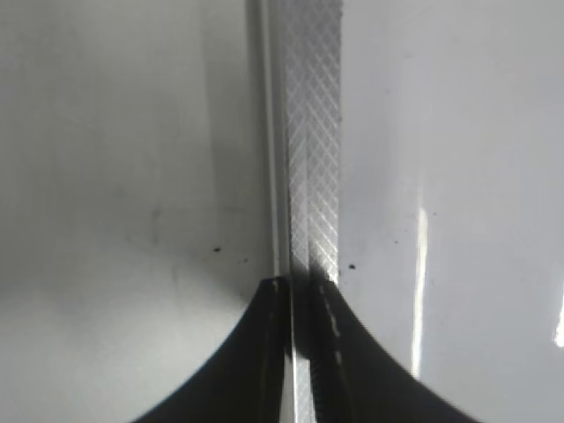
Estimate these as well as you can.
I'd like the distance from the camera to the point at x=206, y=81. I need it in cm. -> 9.6 centimetres
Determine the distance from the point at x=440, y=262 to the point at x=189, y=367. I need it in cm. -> 7.6 centimetres
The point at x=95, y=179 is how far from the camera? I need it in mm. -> 98 millimetres
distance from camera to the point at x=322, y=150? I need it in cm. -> 10.0 centimetres
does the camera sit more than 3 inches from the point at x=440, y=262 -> yes
